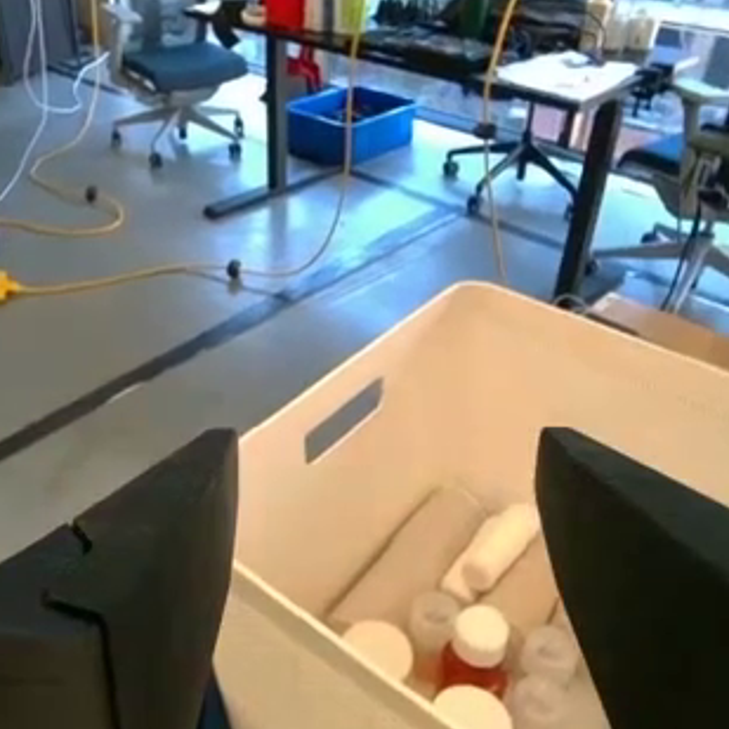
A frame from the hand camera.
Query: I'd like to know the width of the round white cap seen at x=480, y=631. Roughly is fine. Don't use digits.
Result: three centimetres
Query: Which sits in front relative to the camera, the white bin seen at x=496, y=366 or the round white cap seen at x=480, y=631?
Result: the round white cap
